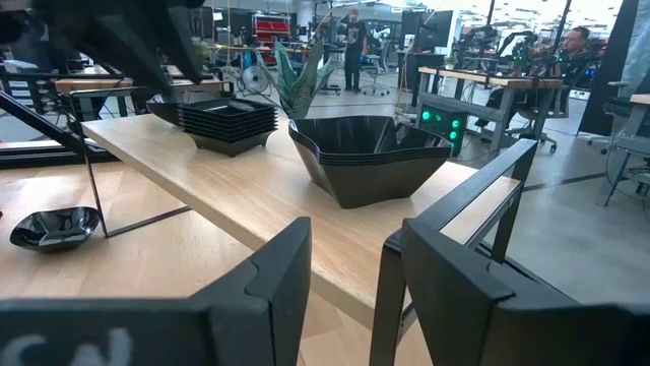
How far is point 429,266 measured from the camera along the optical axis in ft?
0.271

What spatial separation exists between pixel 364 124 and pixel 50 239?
376mm

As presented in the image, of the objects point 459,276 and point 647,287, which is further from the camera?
point 647,287

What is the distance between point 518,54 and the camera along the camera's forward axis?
2.877 m

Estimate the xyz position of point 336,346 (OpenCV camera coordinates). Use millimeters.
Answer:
(11, 136, 276)

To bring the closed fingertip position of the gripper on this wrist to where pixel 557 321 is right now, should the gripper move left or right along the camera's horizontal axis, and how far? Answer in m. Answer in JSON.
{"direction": "right", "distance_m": 0.021}

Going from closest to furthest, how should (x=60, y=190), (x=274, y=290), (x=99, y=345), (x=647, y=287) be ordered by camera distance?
(x=99, y=345), (x=274, y=290), (x=60, y=190), (x=647, y=287)

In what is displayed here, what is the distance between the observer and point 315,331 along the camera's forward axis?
0.289m

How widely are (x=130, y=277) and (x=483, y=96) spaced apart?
340.5 cm

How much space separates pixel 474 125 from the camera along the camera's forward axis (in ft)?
11.489

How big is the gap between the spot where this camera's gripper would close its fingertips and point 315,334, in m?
0.209

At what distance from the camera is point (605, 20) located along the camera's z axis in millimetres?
3194

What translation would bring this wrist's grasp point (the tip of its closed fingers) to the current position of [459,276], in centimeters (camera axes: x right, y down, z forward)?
(1.8, 0.1, -4.0)

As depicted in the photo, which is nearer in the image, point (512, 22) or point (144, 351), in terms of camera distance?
point (144, 351)

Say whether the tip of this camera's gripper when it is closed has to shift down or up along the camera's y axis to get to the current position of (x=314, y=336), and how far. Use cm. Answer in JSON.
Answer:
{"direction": "down", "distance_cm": 11.2}

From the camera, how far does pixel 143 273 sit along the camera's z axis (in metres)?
0.339

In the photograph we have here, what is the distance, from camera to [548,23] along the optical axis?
3082 millimetres

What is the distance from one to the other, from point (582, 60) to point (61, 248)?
14.153 feet

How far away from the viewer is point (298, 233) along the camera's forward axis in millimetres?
91

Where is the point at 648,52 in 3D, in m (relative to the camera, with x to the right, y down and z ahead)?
(2.720, -1.104, 2.739)

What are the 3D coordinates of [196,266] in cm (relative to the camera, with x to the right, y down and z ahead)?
(-13.7, 8.9, 35.4)

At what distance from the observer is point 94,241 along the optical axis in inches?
15.10

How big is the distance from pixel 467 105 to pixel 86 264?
3262 mm

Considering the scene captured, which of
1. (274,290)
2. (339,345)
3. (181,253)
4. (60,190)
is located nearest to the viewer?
(274,290)

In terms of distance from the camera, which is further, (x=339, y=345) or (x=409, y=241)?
(x=339, y=345)

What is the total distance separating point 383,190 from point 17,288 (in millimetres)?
355

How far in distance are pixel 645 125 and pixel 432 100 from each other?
160.7 cm
